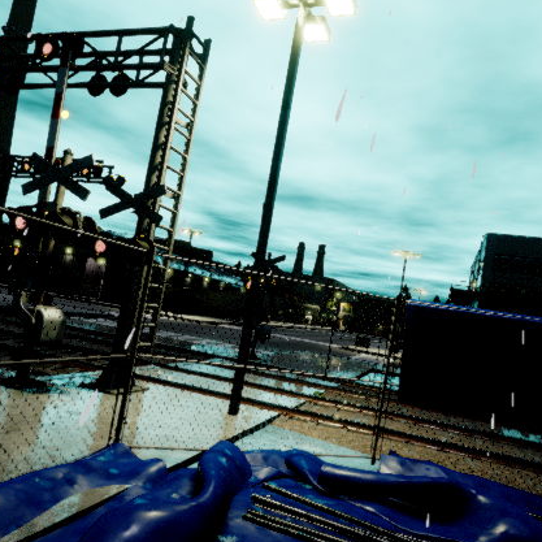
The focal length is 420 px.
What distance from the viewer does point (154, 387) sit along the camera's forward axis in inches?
428

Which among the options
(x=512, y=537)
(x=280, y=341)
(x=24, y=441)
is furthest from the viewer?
(x=280, y=341)

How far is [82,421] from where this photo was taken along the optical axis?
2.14m

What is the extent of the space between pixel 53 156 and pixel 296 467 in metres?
8.50

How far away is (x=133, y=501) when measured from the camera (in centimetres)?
483

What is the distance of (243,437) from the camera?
26.9 ft

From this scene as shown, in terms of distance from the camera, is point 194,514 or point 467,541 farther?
point 467,541

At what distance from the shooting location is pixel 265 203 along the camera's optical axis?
9.69m

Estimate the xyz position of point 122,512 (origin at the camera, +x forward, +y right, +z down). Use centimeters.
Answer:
(395, -134, 225)

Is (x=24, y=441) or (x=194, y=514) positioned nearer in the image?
(x=194, y=514)

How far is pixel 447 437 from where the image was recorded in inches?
385

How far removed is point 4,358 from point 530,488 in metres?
13.7

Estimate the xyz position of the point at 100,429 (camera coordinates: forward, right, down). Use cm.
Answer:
(726, -281, 269)

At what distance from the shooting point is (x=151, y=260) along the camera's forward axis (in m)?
6.67

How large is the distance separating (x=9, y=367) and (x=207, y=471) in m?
9.44

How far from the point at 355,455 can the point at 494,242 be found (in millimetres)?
44627

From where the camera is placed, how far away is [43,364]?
12.5 meters

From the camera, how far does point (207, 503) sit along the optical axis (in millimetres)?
4291

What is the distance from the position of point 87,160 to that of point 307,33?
639 centimetres

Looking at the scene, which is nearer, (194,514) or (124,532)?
(124,532)

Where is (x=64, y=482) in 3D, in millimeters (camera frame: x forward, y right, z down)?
(5039, -2356, 2471)

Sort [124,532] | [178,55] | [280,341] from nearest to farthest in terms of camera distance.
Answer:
[124,532], [178,55], [280,341]

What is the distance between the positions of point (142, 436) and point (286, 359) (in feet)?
48.1
